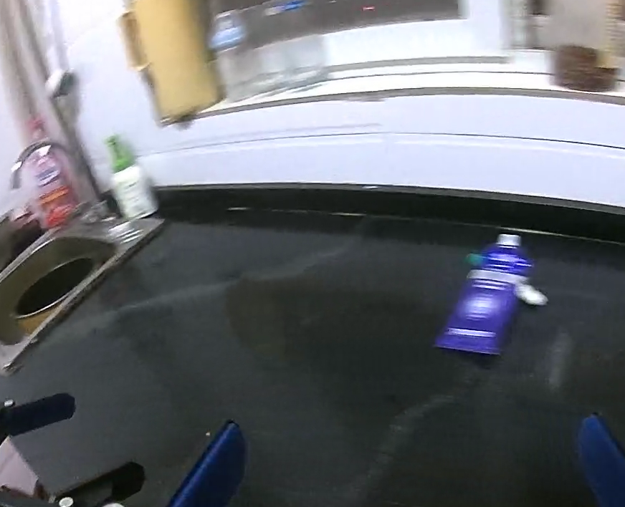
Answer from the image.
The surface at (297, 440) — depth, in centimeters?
33.0 centimeters
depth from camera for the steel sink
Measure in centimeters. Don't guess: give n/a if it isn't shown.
88.6 centimeters
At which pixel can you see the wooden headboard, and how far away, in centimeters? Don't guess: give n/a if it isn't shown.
n/a
